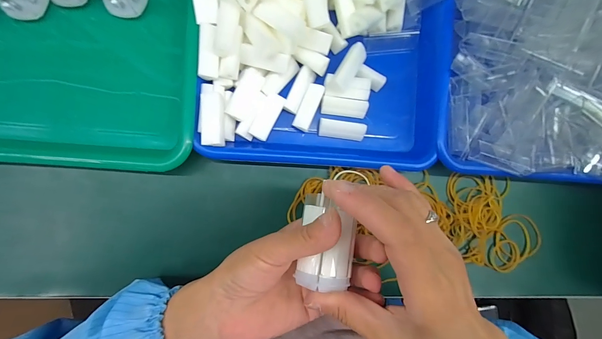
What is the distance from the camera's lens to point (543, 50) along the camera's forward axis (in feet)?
0.817

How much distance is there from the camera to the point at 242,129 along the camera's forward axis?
0.267 m

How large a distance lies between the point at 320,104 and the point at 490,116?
0.164 m

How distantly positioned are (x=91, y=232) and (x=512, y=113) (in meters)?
0.645

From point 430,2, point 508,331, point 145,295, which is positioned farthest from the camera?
point 430,2

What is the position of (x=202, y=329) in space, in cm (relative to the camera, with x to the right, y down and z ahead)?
(-6.6, 10.6, 18.8)

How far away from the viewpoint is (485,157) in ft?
0.888

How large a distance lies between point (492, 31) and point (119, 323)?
39.5cm

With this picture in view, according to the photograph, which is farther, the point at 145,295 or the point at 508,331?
the point at 508,331

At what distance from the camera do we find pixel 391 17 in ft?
0.971

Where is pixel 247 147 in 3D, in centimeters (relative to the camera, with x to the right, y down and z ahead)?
(-5.3, -2.1, 28.0)

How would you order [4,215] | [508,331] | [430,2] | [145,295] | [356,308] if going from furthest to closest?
1. [4,215]
2. [430,2]
3. [508,331]
4. [145,295]
5. [356,308]

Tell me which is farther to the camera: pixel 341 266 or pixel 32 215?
pixel 32 215

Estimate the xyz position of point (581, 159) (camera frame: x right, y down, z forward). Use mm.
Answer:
(276, -9, 279)

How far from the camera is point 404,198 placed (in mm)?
168

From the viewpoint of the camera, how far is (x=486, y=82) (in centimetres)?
27.5

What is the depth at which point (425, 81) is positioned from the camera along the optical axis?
0.296 meters

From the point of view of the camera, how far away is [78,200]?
19.05 inches

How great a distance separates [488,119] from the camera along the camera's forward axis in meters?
0.272

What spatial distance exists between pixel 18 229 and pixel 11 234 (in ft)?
0.033

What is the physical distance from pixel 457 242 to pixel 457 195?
0.050 metres

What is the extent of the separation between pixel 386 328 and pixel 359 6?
10.91 inches

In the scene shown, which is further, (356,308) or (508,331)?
(508,331)
